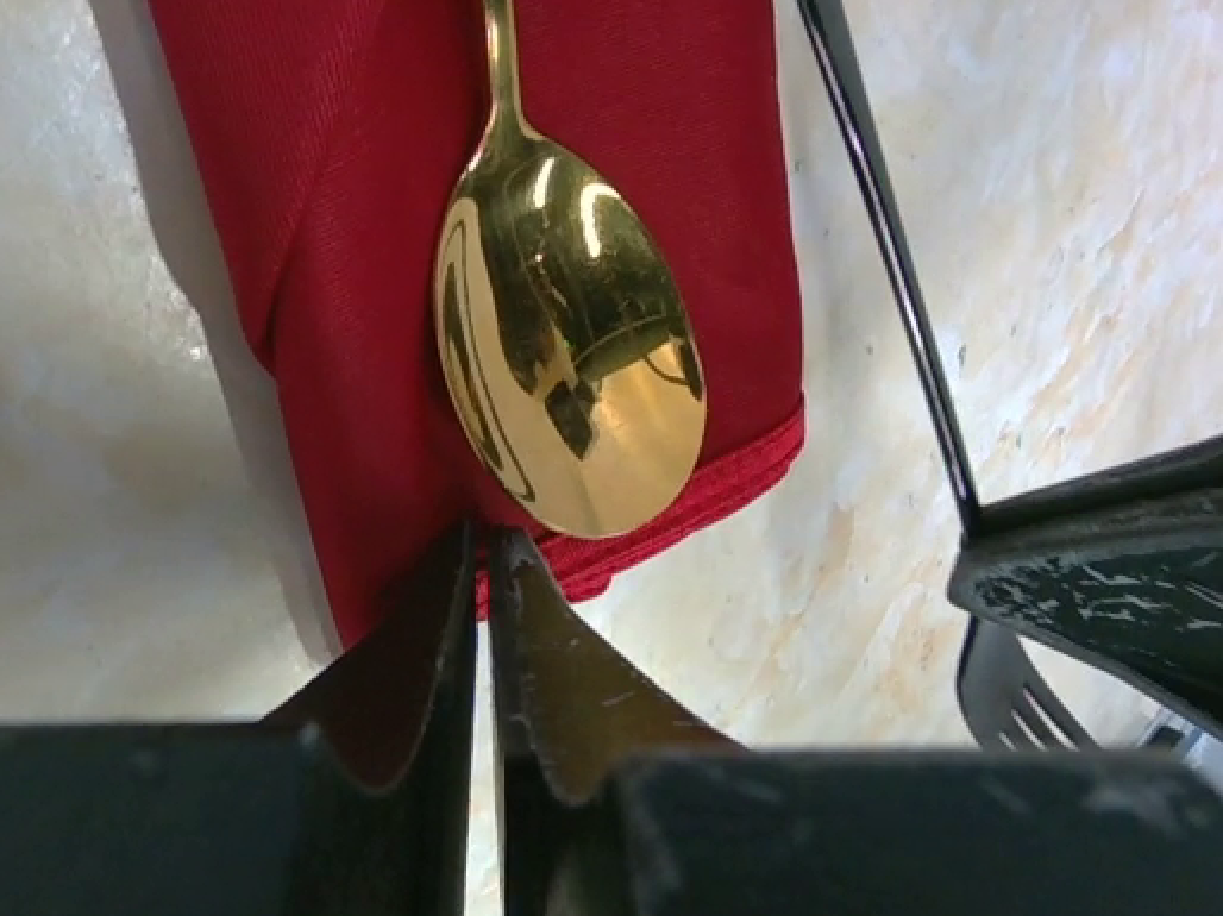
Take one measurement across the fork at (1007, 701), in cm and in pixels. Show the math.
Actual span ≈ 1.7 cm
Edge pixels: (970, 728), (1042, 677)
Span in the image = √((1042 - 970)² + (728 - 677)²) = 88 px
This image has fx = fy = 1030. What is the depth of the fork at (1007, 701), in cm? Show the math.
Distance from the camera = focal length × actual span / span in the image = 1030 × 1.7 / 88 = 19.9 cm
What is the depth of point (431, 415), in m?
0.14
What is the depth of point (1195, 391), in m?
0.38
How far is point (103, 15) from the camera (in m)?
0.10
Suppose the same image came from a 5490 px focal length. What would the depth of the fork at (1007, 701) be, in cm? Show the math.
Distance from the camera = focal length × actual span / span in the image = 5490 × 1.7 / 88 = 106.1 cm
